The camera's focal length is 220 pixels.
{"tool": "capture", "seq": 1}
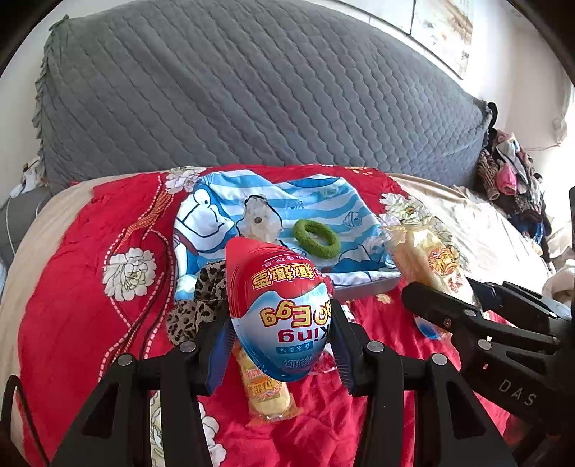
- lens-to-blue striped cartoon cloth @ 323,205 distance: 419 mm.
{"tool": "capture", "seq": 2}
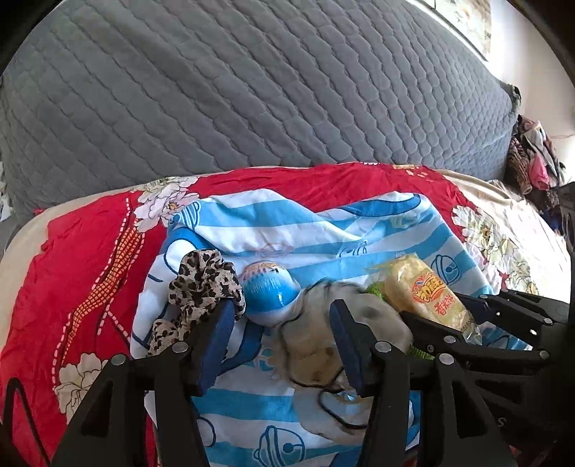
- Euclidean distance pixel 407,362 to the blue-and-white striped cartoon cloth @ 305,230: 146 mm.
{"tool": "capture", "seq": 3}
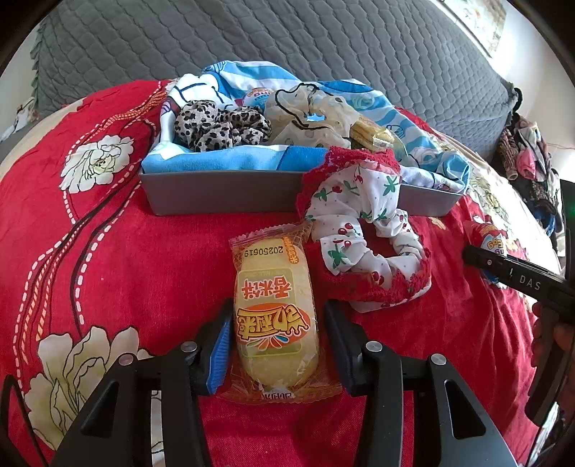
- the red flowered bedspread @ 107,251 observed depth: 116 mm.
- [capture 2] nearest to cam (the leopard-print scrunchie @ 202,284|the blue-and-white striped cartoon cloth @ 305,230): The leopard-print scrunchie.
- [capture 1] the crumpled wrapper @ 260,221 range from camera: 251 mm.
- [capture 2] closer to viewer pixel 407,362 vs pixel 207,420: Pixel 407,362.
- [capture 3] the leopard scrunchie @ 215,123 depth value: 152 mm.
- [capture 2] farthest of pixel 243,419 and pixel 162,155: Pixel 162,155.
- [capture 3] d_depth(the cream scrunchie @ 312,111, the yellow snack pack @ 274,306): 75 mm.
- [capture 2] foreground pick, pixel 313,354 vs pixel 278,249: Pixel 313,354.
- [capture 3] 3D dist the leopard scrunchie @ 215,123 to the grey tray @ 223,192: 65 mm.
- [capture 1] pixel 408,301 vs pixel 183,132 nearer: Pixel 408,301.
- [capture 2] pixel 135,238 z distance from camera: 225 mm.
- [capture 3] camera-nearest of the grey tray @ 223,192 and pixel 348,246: Pixel 348,246.
